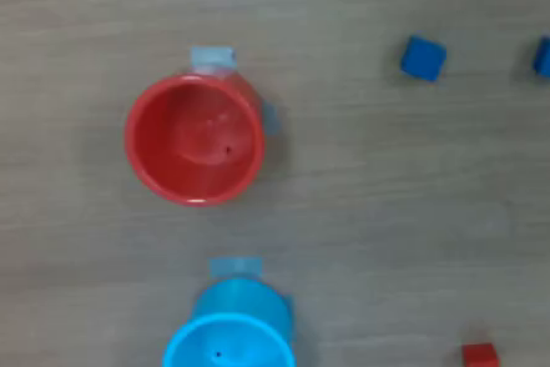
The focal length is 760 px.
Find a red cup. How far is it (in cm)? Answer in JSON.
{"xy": [195, 141], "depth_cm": 59.1}
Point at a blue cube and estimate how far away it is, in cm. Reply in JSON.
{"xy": [424, 55], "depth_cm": 54.9}
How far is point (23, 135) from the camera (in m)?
0.599
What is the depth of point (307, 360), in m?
0.653
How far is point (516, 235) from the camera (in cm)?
61.7
